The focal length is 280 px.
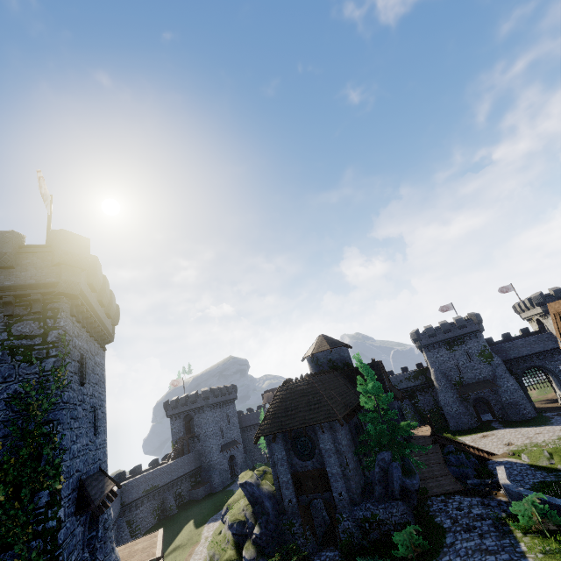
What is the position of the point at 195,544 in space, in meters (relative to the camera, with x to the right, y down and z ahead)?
(-9.50, 29.69, 31.52)

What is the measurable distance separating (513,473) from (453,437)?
979cm

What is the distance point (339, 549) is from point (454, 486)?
8611 millimetres

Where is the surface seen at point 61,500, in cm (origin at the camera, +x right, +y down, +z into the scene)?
(-845, 852, 1084)

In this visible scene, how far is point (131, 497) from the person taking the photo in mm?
39625

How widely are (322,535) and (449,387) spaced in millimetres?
38402

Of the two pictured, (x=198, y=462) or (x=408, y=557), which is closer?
(x=408, y=557)

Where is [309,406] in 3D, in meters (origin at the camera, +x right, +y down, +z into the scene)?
(2.25, 9.64, 21.50)

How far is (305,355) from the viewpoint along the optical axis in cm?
3606

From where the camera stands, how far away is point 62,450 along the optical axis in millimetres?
11438

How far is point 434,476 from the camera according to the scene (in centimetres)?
2095

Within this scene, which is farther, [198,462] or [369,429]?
[198,462]

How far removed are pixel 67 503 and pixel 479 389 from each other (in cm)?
5503

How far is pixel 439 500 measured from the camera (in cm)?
1756

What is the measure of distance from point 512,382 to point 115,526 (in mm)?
61045

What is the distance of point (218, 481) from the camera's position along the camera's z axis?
49.9 metres

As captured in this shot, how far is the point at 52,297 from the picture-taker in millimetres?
13375

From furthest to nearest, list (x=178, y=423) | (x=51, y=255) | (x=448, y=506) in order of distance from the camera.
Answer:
(x=178, y=423), (x=448, y=506), (x=51, y=255)

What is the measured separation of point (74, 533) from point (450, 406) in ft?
172

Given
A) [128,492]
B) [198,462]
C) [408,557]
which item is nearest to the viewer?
[408,557]

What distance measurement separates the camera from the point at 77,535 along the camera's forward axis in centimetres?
1205

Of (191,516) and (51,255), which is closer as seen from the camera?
(51,255)

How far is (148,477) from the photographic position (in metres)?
42.8
